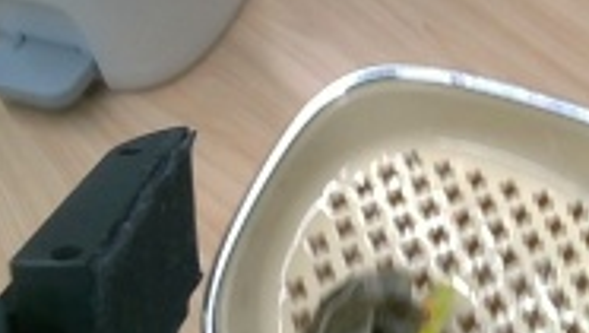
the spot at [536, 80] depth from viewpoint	41.9 cm
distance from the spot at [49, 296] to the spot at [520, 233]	20.0 cm
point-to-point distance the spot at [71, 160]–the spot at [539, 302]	27.9 cm
